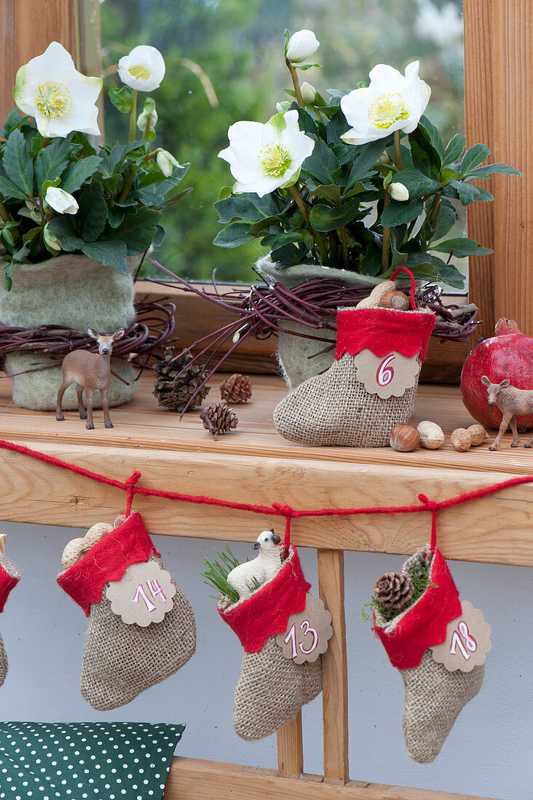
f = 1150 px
Prompt: Can you estimate how wide the wooden plank at pixel (334, 668) actually is? No need to be exact.
Response: 19 mm

Prompt: how far away is the wreath of twigs at pixel (304, 311) from the camera in this shot
A: 891 mm B: 1935 mm
Response: A

Prompt: What is the maximum extent of the wooden plank at pixel (334, 668)?
A: 377 mm B: 184 mm
Response: B

Prompt: Length of the red felt cuff at pixel (423, 618)?
A: 77 mm B: 35 mm
Response: A

Prompt: what is distance between the burlap stocking with red cuff at pixel (420, 665) and the red felt cuff at pixel (423, 618)
A: 40 mm B: 20 mm C: 10 mm D: 5 mm
Response: A

